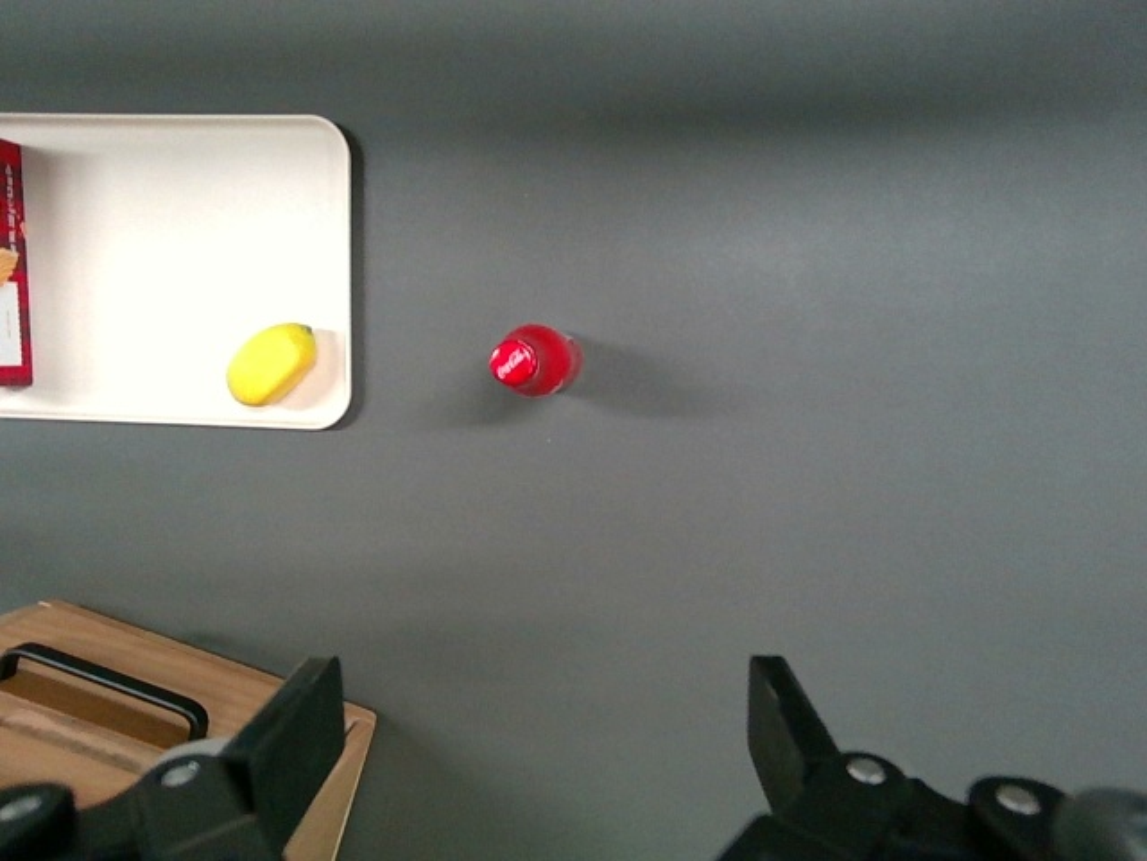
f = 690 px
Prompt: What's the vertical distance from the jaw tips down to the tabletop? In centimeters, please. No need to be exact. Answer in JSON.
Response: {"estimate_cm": 45}

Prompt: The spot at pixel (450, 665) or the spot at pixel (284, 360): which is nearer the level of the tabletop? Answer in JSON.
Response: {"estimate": "spot at pixel (450, 665)"}

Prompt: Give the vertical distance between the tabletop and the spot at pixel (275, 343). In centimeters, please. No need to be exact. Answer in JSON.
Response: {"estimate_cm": 4}

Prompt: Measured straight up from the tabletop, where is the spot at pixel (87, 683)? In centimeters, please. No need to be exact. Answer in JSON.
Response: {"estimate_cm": 11}

